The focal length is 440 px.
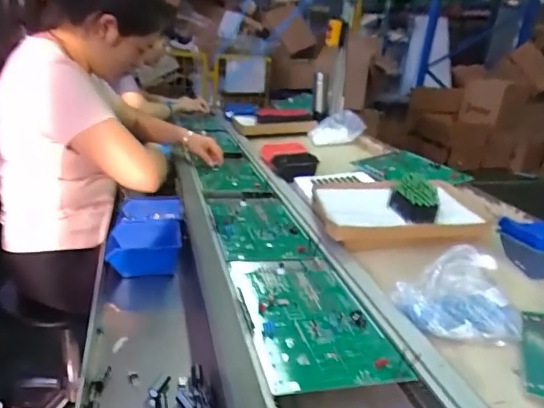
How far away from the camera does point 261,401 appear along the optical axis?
0.457 m

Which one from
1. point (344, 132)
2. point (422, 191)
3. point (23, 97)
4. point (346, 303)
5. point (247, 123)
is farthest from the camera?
point (247, 123)

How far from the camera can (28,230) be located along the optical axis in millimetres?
1036

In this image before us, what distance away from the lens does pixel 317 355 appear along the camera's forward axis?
551 millimetres

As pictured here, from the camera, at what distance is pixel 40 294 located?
1.082 m

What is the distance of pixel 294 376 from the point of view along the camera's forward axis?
20.02 inches

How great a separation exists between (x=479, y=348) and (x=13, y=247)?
3.302 feet

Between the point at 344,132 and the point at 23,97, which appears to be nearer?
the point at 23,97

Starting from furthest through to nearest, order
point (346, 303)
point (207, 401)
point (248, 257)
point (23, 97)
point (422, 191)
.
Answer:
point (23, 97) → point (422, 191) → point (248, 257) → point (346, 303) → point (207, 401)

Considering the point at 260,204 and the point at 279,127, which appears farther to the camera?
the point at 279,127

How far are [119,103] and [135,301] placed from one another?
2.671 feet

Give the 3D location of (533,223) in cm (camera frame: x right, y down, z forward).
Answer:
(53.2, 4.3, 90.5)

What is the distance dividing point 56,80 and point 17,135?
0.170m

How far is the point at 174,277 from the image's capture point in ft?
2.677

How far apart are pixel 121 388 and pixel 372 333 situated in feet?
1.122

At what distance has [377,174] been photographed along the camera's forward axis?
1249 millimetres

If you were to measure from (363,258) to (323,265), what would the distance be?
5.58 inches

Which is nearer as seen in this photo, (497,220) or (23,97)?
(497,220)

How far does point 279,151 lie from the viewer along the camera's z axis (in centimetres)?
144.6

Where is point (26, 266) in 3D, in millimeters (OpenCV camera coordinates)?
(-595, 152, 1038)

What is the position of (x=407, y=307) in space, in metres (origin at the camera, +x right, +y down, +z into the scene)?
(0.201, 0.156, 0.649)

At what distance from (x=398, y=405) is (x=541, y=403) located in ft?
0.650

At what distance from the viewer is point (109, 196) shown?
1114 millimetres
